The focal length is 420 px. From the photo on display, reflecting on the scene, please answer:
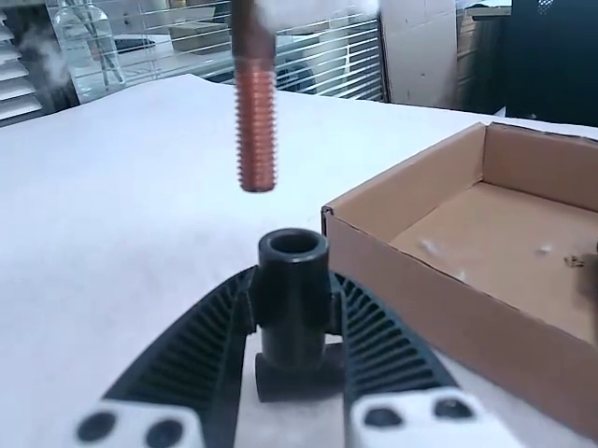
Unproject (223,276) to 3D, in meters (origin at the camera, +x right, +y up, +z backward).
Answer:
(-0.045, -0.029, -0.231)

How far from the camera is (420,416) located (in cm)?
7.5

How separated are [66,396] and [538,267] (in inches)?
8.87

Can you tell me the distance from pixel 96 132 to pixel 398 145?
0.33 m

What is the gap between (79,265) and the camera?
0.25 metres

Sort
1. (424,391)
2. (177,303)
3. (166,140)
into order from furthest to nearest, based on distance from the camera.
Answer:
(166,140)
(177,303)
(424,391)

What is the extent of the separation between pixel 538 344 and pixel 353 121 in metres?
0.36

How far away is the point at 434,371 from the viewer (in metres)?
0.09

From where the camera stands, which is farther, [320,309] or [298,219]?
[298,219]

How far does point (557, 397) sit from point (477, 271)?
3.38 inches

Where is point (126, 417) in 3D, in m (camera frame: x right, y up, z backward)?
(-0.031, -0.033, -0.072)

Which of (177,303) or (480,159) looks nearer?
(177,303)

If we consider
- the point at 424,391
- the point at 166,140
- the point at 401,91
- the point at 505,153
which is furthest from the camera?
the point at 401,91

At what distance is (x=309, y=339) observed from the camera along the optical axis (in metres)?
0.12

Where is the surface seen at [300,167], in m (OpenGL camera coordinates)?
(-0.005, 0.048, -0.355)

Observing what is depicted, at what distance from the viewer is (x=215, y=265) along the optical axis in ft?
0.79

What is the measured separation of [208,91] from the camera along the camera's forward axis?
61.4cm

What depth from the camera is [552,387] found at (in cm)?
13.7

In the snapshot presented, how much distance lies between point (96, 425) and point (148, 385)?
0.01 meters

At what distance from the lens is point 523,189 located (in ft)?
0.90

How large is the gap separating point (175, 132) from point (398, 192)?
1.008ft

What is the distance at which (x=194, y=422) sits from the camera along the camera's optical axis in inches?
2.81

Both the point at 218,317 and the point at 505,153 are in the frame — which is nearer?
the point at 218,317
